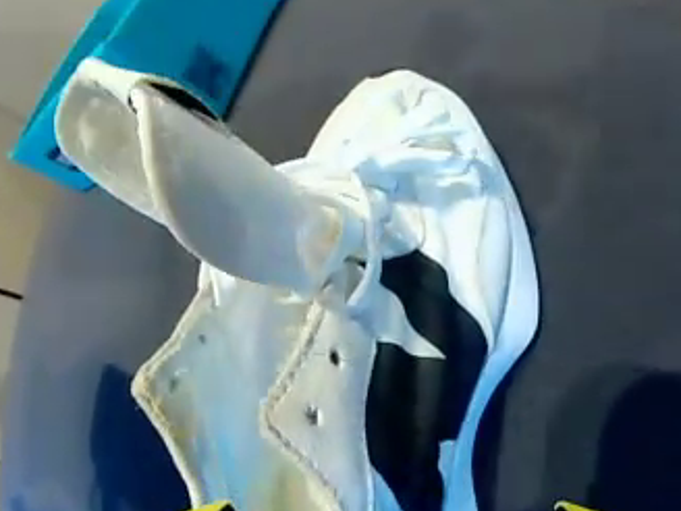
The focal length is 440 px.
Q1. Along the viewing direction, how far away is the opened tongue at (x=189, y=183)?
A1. approx. 2.8 inches

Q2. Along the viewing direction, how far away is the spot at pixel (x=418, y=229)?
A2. approx. 6.0 inches

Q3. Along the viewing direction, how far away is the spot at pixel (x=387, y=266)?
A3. approx. 5.5 inches

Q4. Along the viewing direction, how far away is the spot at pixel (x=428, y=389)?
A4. approx. 5.0 inches

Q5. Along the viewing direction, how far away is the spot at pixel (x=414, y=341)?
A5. approx. 5.2 inches

